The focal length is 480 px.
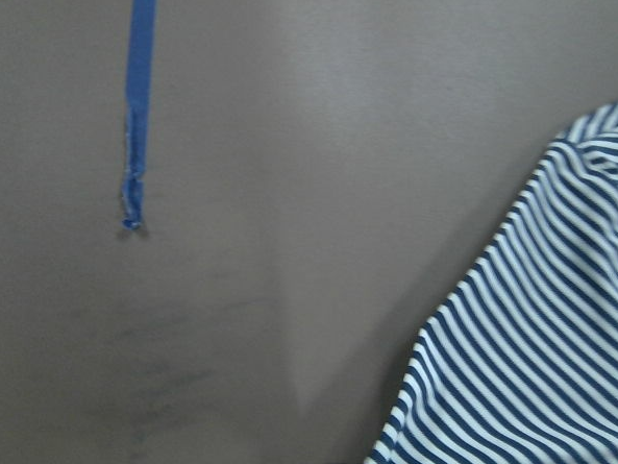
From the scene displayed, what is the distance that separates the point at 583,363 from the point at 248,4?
209mm

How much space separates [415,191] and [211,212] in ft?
0.283

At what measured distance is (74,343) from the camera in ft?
0.585

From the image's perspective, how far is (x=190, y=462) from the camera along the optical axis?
174 millimetres

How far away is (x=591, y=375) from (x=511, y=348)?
1.40 inches

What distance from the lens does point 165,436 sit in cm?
17.5

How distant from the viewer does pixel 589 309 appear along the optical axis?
199 mm

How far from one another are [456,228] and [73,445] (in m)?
0.169

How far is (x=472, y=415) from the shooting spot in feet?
0.602

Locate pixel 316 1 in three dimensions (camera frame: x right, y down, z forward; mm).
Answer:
(3, -105, 222)

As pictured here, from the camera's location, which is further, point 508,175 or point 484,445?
point 508,175

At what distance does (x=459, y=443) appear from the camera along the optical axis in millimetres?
179

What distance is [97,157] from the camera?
0.638 feet

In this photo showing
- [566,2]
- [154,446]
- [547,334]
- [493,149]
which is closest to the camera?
[154,446]

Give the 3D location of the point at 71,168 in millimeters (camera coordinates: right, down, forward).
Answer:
(-94, -25, 192)

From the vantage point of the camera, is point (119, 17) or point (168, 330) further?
point (119, 17)

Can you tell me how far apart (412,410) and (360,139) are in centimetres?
11.2

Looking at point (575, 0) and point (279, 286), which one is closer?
point (279, 286)

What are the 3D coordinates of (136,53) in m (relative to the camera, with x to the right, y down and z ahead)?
(-0.073, -0.075, 0.206)

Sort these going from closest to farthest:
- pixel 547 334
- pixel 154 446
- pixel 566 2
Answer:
1. pixel 154 446
2. pixel 547 334
3. pixel 566 2

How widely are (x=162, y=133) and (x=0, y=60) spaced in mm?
72

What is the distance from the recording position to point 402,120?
0.702 feet

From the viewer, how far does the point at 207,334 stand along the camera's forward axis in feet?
0.606
